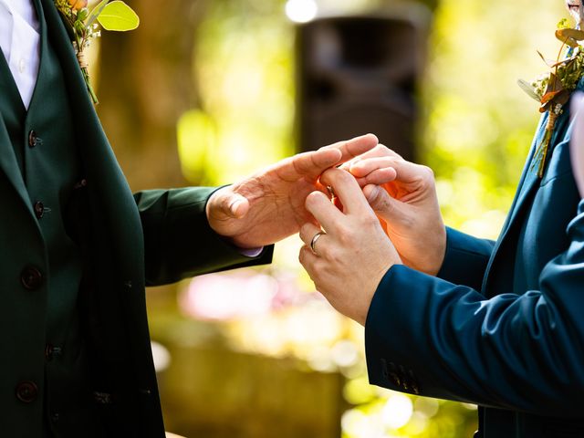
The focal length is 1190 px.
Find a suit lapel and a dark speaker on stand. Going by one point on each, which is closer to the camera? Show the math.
Suit lapel: pixel (517, 201), depth ≈ 137.9 cm
Dark speaker on stand: pixel (359, 80), depth ≈ 340.5 cm
Depths: 137.9 < 340.5
Answer: suit lapel
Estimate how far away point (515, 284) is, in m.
1.369
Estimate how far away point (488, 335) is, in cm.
128.8
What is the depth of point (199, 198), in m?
1.631
